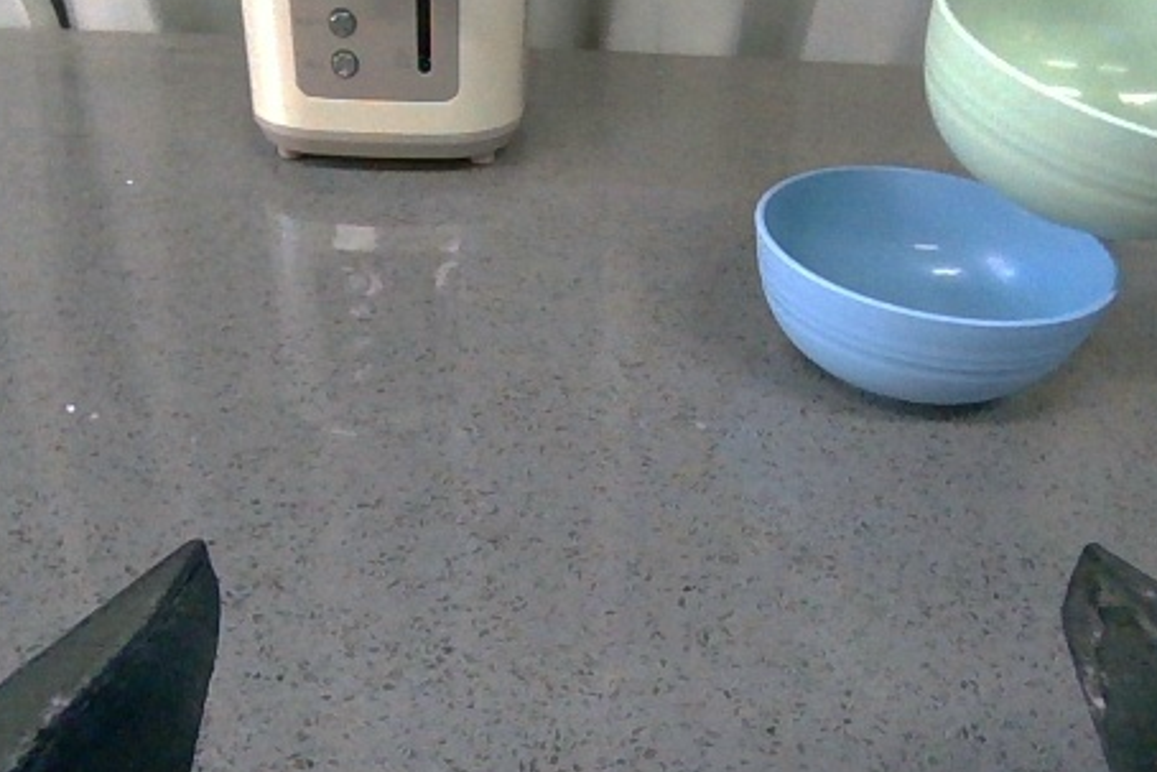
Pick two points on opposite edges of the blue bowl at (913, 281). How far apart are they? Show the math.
True span ≈ 12.4 cm
Opposite edges: (763, 286), (1114, 286)
Apparent span = 1114 − 763 = 351 px
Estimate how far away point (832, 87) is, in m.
0.733
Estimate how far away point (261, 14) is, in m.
0.518
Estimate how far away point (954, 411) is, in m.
0.387
